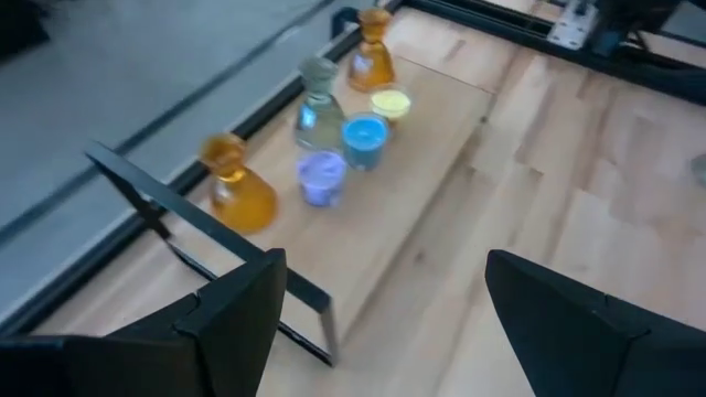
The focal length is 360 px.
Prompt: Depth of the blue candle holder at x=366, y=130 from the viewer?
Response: ~39.3 cm

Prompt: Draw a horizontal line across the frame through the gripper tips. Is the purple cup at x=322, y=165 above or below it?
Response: above

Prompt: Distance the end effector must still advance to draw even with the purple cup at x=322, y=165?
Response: ~26.1 cm

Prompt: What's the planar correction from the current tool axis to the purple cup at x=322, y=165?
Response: left 4.5 cm / down 3.5 cm

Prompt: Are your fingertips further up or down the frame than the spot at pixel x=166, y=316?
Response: up

